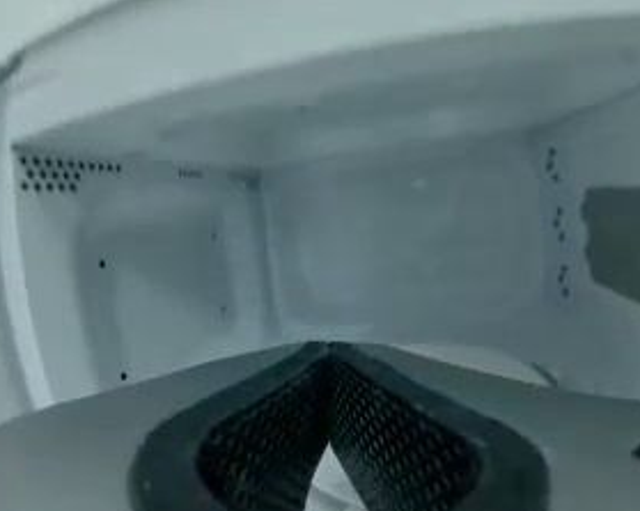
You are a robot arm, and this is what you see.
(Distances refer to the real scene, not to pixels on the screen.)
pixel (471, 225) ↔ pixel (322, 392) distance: 269 millimeters.
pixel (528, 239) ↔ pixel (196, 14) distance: 346 millimeters.
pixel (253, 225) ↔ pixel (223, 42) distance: 269 millimeters.
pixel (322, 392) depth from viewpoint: 109 millimeters.
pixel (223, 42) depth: 77 millimeters.
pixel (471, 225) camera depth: 324 millimeters.
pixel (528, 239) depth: 317 millimeters.
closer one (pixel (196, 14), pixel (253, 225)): Pixel (196, 14).
